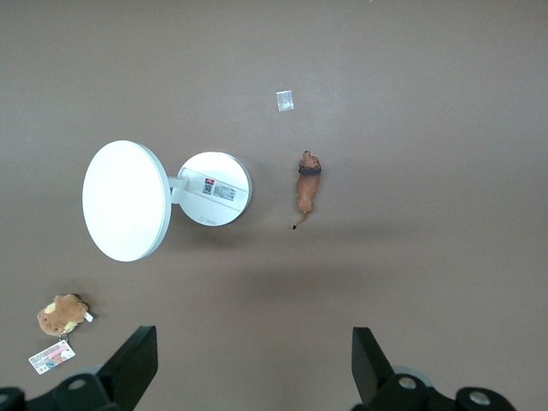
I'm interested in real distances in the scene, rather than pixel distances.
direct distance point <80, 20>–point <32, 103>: 16.1 centimeters
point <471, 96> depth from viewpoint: 50.6 centimeters
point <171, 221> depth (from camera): 57.0 centimeters
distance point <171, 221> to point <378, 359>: 50.1 centimeters
